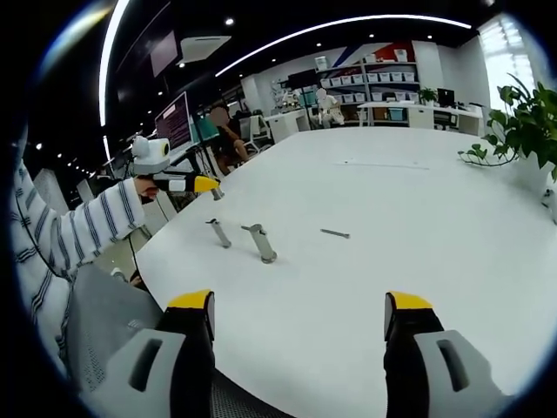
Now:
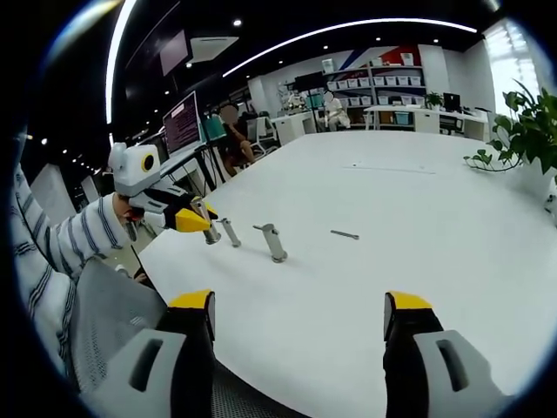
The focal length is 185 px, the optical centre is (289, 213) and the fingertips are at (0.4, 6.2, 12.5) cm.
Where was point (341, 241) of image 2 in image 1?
[332, 240]
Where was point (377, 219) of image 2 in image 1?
[369, 216]
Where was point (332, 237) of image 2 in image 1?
[323, 236]
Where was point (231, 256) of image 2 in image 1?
[221, 257]
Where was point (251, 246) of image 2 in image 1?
[240, 247]
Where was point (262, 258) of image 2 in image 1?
[252, 258]
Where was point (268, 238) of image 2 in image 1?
[256, 238]
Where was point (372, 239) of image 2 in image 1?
[363, 236]
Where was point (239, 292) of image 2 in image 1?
[232, 292]
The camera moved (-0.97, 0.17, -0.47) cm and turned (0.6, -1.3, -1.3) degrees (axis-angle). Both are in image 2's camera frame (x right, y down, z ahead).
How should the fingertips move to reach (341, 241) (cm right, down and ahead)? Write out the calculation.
Same point in image 1: (332, 240)
Lens distortion: small
Corrected for the turn = (332, 240) rotated by (-0.6, 1.3, 1.3) degrees = (336, 243)
Parallax in x = 336 - 341 = -5 px, too small to triangulate
Estimated depth ≈ 29.3 cm
Right of the camera ≈ 8.5 cm
Down from the camera ≈ 4.7 cm
From the fingertips = (right, down, depth) - fingertips = (8.5, 4.7, 29.3) - (0.4, 6.2, 12.5) = (8.1, -1.5, 16.8) cm
If I closed now, would that point be between the fingertips? no
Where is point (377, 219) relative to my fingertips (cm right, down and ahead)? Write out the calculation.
Same point in image 1: (369, 216)
Lens distortion: small
Corrected for the turn = (369, 216) rotated by (-0.6, 1.3, 1.3) degrees = (374, 220)
Parallax in x = 374 - 377 = -3 px, too small to triangulate
Estimated depth ≈ 31.5 cm
Right of the camera ≈ 16.1 cm
Down from the camera ≈ 1.0 cm
From the fingertips = (right, down, depth) - fingertips = (16.1, 1.0, 31.5) - (0.4, 6.2, 12.5) = (15.7, -5.2, 19.0) cm
If I closed now, would that point be between the fingertips? no
